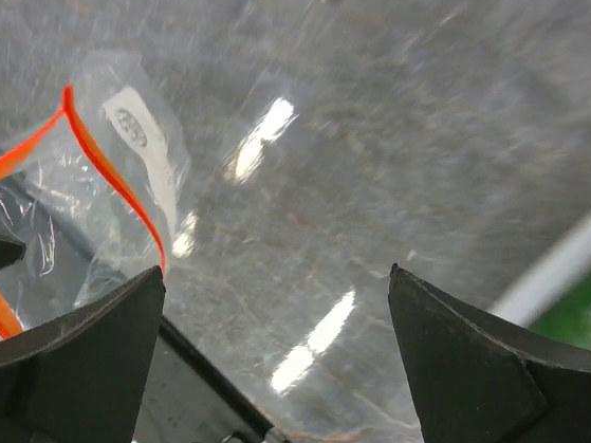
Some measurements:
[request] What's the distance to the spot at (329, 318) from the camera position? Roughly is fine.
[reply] approx. 38cm
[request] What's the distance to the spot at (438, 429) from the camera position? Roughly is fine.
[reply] approx. 11cm
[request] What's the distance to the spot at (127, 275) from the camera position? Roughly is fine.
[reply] approx. 42cm
